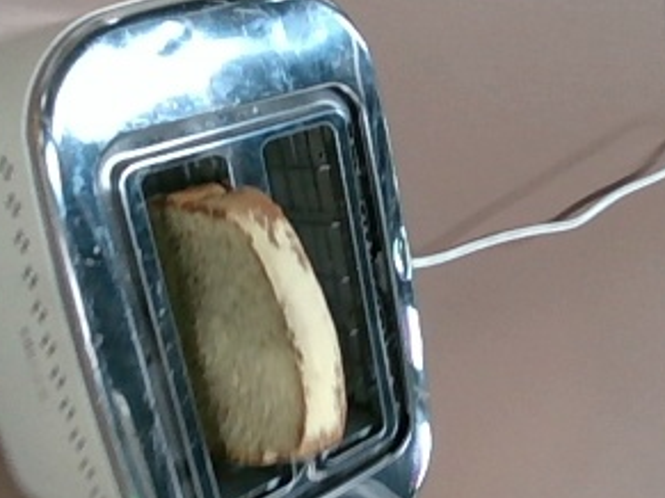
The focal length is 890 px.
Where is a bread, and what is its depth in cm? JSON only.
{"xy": [247, 325], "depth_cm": 31.6}
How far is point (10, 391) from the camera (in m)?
0.402
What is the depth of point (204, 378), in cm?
35.1
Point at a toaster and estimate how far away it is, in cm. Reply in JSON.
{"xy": [108, 293], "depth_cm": 30.4}
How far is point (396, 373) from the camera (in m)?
0.401
